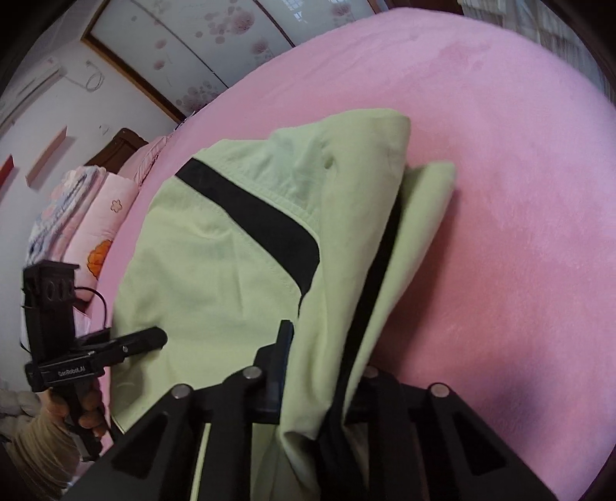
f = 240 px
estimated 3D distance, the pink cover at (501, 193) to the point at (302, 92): 34 cm
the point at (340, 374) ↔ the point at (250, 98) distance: 67 cm
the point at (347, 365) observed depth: 8 cm
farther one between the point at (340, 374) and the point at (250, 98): the point at (250, 98)
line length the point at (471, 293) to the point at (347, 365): 6 cm
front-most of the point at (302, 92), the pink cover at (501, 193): the pink cover at (501, 193)
